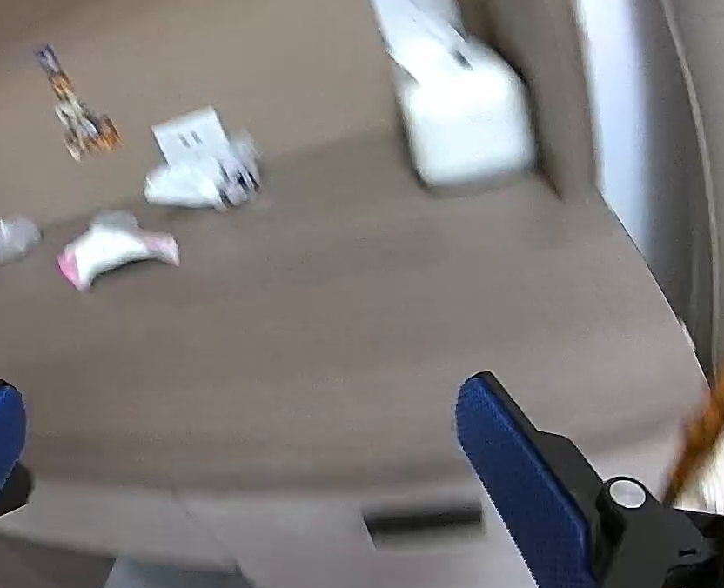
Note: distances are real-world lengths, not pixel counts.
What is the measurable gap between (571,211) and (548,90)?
9.4 cm

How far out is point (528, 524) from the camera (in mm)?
90

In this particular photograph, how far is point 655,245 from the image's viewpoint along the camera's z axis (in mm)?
644

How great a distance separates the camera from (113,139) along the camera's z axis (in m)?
0.614

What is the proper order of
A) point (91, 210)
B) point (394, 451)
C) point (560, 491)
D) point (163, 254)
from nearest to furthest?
point (560, 491)
point (394, 451)
point (163, 254)
point (91, 210)

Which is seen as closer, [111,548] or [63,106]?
[111,548]

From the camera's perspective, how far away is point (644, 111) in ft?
1.743

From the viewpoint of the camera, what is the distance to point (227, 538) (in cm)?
37.2

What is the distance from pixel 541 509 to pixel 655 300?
10.21 inches

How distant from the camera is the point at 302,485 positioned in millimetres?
271

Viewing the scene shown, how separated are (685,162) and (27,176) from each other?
34.95 inches

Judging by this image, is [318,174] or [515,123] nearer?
[515,123]

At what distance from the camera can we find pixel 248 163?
54.5cm

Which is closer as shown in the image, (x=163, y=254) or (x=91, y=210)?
(x=163, y=254)

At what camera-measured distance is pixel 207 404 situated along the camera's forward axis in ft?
1.095

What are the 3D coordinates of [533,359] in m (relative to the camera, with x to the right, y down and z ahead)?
(0.099, 0.038, 0.295)

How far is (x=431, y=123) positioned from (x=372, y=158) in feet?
0.480

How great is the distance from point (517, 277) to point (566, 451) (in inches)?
10.68

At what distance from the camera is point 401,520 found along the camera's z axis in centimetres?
32.6

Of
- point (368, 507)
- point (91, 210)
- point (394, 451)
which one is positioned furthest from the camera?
point (91, 210)

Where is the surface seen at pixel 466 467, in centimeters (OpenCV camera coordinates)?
(5.5, 8.6, 25.6)

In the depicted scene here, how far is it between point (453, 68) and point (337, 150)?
219mm

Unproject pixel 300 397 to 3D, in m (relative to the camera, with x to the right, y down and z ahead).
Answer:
(-0.036, 0.063, 0.321)
